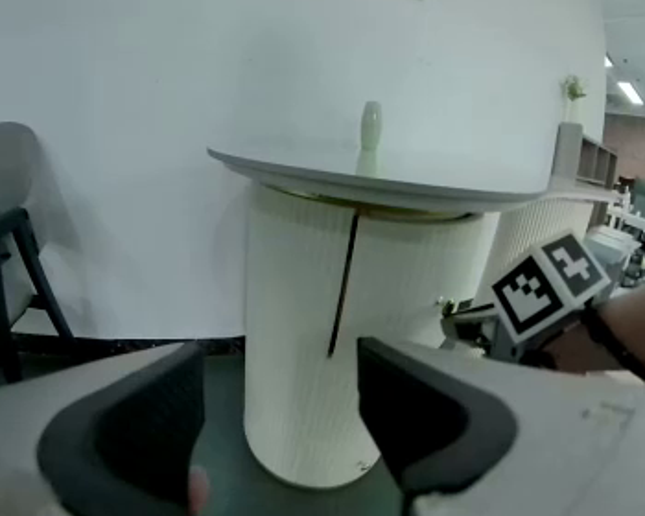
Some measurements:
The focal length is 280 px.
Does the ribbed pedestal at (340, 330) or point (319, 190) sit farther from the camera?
the ribbed pedestal at (340, 330)
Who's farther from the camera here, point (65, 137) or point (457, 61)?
point (457, 61)
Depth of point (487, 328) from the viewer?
289 mm
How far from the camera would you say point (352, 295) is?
360 mm
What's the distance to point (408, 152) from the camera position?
875 mm
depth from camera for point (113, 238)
635 mm
